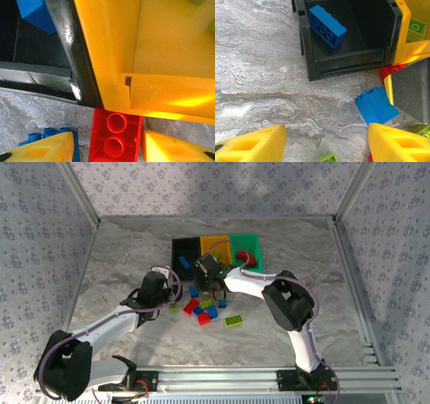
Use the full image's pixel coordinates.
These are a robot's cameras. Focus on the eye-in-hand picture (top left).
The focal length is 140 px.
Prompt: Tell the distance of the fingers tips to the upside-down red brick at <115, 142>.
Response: roughly 8 millimetres

